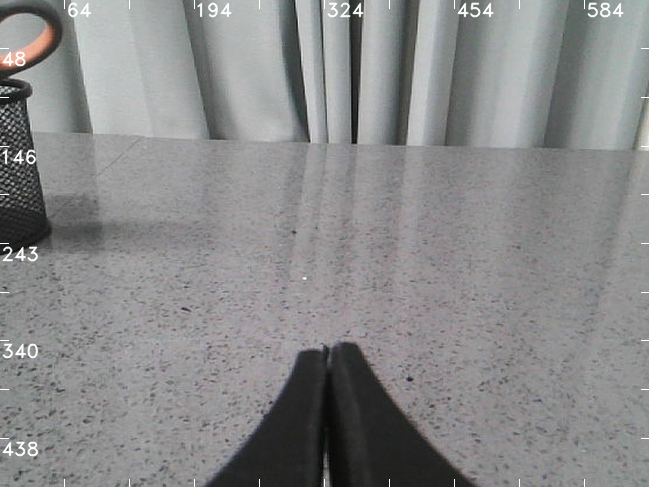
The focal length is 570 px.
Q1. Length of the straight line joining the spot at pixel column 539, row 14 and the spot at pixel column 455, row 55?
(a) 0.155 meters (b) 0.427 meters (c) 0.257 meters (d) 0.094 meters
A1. d

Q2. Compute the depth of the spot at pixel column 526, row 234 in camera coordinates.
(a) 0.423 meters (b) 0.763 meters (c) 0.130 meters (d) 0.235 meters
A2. a

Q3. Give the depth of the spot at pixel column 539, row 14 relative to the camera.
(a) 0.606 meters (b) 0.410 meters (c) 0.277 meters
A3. a

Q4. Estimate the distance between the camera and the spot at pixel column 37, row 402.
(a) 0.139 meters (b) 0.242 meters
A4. b

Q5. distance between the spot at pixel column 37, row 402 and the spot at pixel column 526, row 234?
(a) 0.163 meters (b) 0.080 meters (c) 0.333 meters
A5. c

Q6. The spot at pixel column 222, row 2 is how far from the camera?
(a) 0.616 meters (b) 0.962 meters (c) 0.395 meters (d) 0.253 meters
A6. a

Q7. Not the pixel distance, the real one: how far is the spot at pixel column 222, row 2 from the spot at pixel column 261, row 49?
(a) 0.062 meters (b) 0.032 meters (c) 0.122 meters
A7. a

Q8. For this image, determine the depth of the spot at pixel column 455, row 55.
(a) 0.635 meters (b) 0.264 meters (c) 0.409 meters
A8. a

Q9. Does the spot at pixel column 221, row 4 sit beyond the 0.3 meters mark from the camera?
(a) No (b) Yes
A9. b

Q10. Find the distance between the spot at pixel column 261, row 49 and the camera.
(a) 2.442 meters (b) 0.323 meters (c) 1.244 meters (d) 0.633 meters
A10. d

